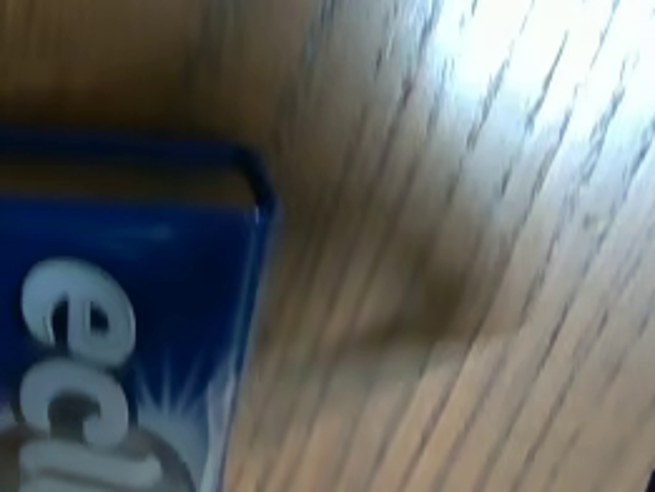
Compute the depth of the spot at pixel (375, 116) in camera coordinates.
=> The camera is 3.9 inches from the spot at pixel (375, 116).
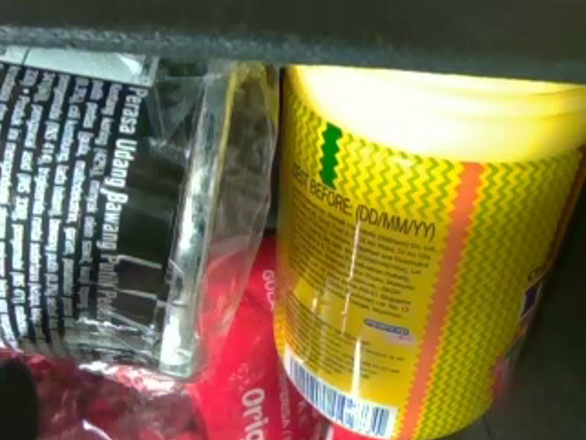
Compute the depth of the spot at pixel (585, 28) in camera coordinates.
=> The camera is 2.7 inches from the spot at pixel (585, 28).
